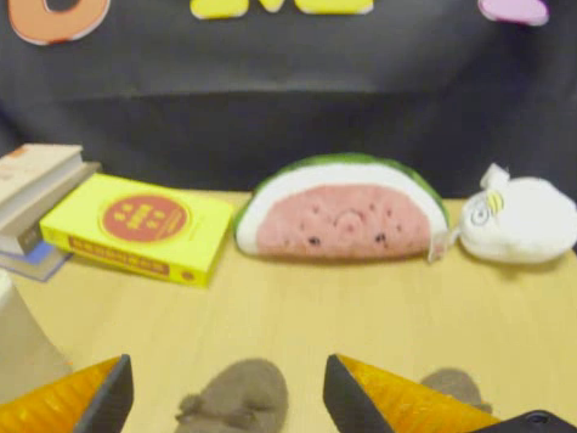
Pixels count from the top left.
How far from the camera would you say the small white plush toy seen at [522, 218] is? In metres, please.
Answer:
About 0.482 m from the camera.
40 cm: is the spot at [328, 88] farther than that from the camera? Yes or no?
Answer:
yes
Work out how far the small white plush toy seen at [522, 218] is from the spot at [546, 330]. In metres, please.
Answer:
approx 0.183 m
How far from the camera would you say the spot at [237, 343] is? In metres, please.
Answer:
It's about 0.422 m away.
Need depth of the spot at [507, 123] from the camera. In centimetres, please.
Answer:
It's 72.7 cm away.
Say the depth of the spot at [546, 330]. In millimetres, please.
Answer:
Approximately 394 mm.
